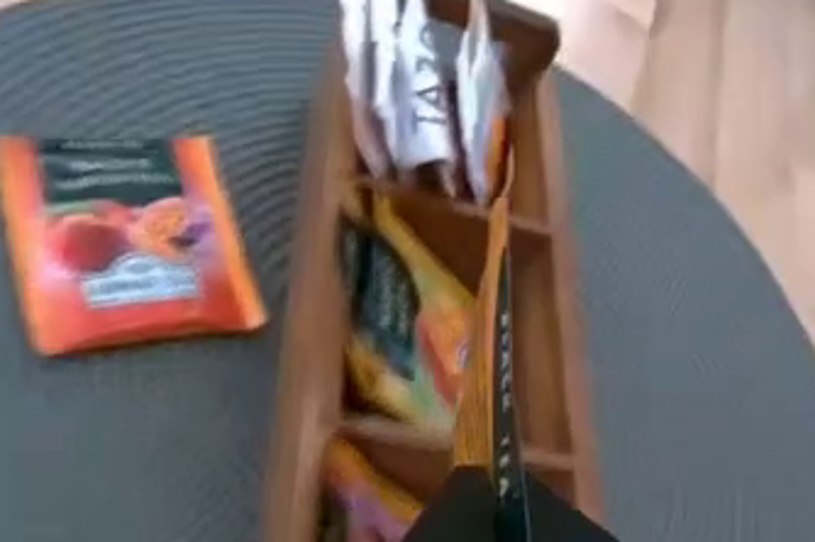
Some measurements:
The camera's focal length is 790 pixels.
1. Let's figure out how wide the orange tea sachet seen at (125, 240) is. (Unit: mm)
66 mm.
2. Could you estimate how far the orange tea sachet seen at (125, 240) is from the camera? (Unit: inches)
9.3 in.
